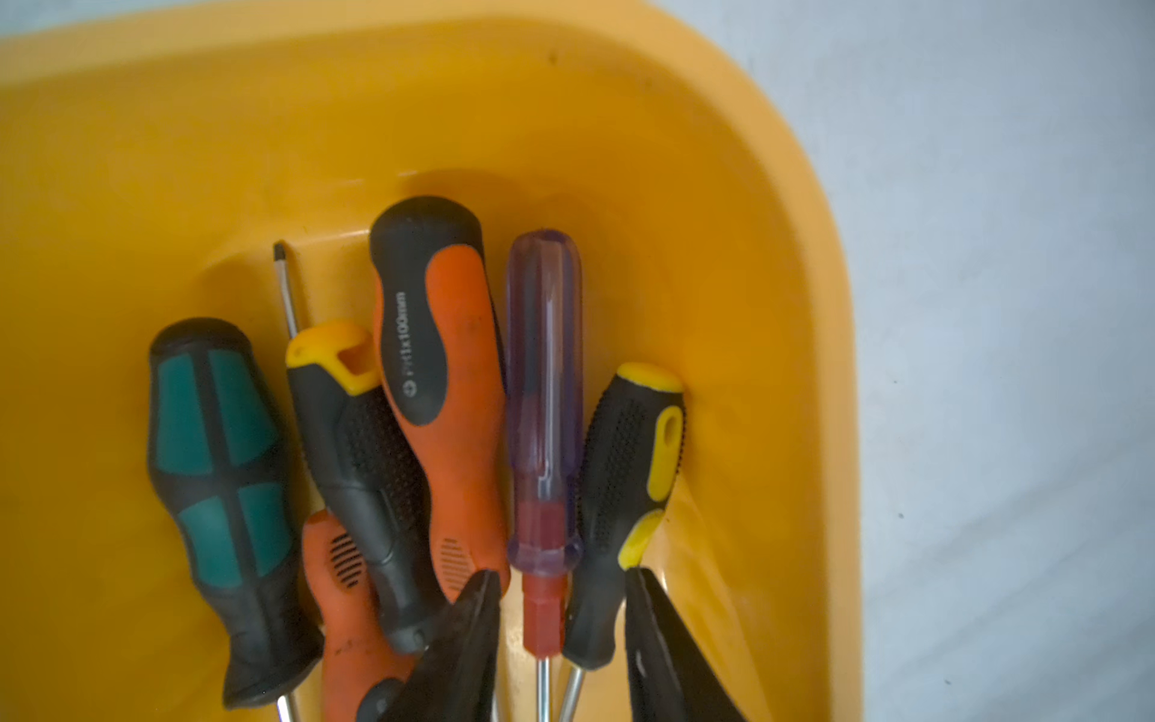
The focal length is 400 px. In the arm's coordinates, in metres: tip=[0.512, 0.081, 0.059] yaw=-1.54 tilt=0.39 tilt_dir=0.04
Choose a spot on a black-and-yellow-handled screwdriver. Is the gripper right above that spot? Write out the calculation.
Black-and-yellow-handled screwdriver: pixel (624, 476)
Spot straight below the gripper: (565, 573)
Offset right in the image ~ 0.014 m
Offset up in the image ~ 0.024 m
Image right, in the arm's axes = (cos(yaw), sin(yaw)) = (cos(-1.54), sin(-1.54)) = (0.031, -1.000)
Image up, in the arm's axes = (-sin(yaw), cos(yaw)) = (1.000, 0.031)
Move = offset right * image right + offset up * image up = 0.014 * (0.031, -1.000) + 0.024 * (1.000, 0.031) = (0.024, -0.013) m
New position = tip + move = (0.512, 0.081) + (0.024, -0.013) = (0.536, 0.068) m
Length of the move = sqrt(0.024**2 + (-0.013)**2) = 0.027 m
Lined up (within 0.02 m)? 0.027 >= 0.02, so no
